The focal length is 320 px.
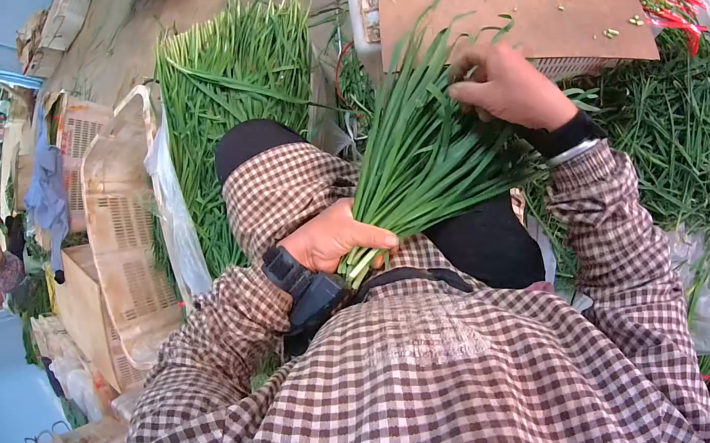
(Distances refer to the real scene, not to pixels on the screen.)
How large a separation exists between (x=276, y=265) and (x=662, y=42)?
90.3 cm

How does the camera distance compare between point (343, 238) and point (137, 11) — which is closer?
point (343, 238)

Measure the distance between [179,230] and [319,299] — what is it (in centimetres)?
35.8

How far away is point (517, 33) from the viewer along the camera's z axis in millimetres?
356

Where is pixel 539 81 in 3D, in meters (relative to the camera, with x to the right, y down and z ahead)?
(0.154, -0.119, 0.221)

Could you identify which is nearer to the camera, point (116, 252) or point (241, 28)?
point (241, 28)

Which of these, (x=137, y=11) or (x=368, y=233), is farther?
(x=137, y=11)

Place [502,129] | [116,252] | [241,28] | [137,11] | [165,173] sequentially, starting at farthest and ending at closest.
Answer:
[137,11]
[116,252]
[165,173]
[241,28]
[502,129]

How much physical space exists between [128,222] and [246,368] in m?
0.904

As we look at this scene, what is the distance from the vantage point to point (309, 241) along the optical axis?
33.0cm

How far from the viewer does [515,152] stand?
12.41 inches

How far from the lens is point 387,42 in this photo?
41.4cm

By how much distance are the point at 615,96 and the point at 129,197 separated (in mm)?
1422

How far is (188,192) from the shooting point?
600mm

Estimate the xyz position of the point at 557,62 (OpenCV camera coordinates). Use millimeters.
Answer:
(398, -323, 492)

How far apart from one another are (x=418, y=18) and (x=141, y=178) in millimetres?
1053

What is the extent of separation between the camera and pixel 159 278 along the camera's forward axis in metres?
0.964

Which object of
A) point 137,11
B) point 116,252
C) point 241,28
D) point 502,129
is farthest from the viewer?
point 137,11

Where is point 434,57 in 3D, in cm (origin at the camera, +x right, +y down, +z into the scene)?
(9.1, -19.8, 34.0)

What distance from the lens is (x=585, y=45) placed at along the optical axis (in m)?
0.327

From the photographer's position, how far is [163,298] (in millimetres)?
956

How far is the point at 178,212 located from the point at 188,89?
23.4 cm

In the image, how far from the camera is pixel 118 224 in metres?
0.875
